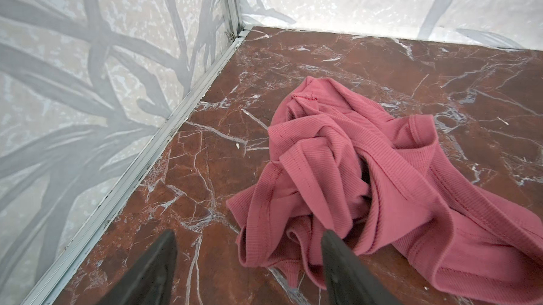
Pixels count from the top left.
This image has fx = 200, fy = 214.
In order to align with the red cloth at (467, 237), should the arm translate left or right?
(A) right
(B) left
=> A
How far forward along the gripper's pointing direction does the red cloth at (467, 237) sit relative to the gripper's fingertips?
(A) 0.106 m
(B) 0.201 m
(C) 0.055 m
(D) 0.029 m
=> C
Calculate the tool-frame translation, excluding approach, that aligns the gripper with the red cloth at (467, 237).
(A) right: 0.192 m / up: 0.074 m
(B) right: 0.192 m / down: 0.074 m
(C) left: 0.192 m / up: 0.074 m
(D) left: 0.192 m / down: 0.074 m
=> B
